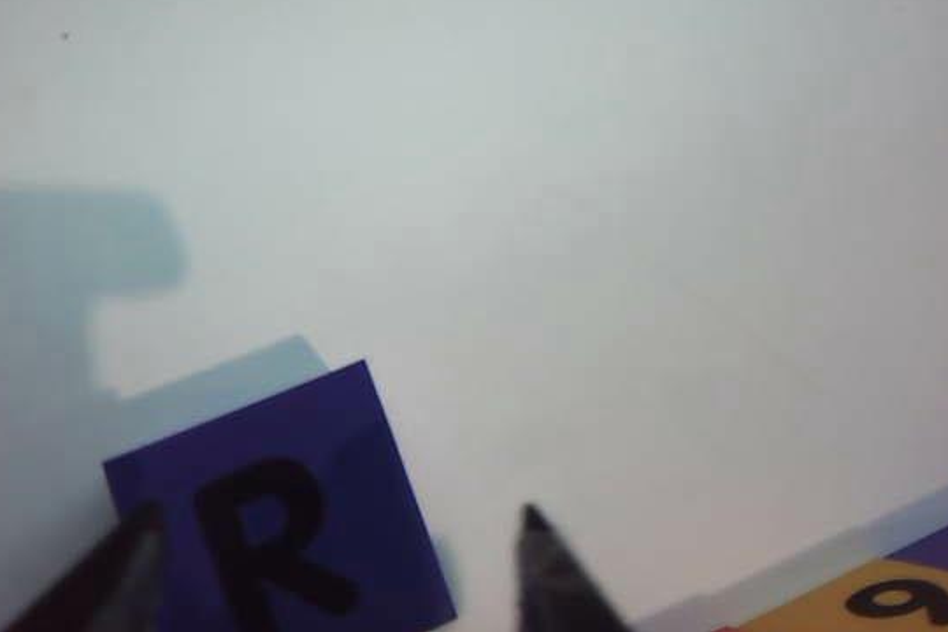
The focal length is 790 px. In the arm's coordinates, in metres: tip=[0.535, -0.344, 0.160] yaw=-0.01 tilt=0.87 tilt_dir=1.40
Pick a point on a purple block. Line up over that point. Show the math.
Purple block: pixel (938, 550)
Spot straight below the gripper: (308, 522)
Gap right in the image ≈ 0.174 m
Gap up in the image ≈ -0.005 m
Image right, in the arm's axes = (cos(yaw), sin(yaw)) = (cos(-0.01), sin(-0.01)) = (1.000, -0.010)
Image up, in the arm's axes = (-sin(yaw), cos(yaw)) = (0.010, 1.000)
Move = gap right × image right + gap up × image up = 0.174 × (1.000, -0.010) + (-0.005) × (0.010, 1.000) = (0.174, -0.007) m
New position = tip + move = (0.535, -0.344) + (0.174, -0.007) = (0.709, -0.351) m
Distance to move = √(0.174² + (-0.007)²) = 0.174 m
Lined up already (within 0.02 m)? 0.174 ≥ 0.02, so no
